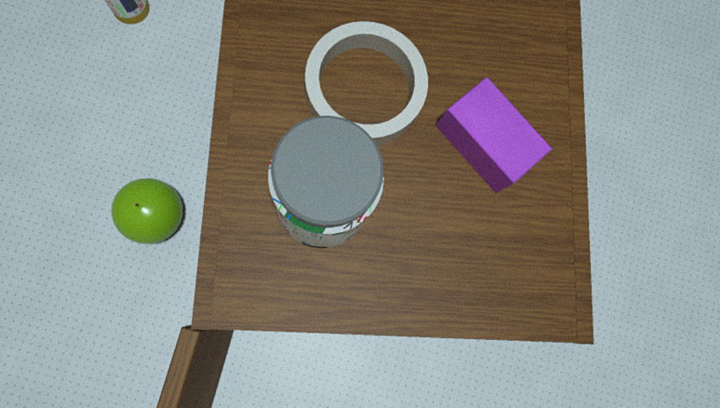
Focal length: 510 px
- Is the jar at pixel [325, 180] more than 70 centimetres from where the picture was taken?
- No
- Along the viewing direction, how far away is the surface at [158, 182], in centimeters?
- 54.8 centimetres
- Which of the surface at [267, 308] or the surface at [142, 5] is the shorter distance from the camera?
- The surface at [267, 308]
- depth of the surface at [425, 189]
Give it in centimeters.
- 41.2 centimetres
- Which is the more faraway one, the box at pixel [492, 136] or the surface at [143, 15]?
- The surface at [143, 15]
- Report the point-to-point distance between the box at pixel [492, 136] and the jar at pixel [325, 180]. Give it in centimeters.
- 16.0 centimetres
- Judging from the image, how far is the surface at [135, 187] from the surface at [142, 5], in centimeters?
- 23.7 centimetres
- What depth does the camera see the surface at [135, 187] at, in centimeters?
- 53.3 centimetres
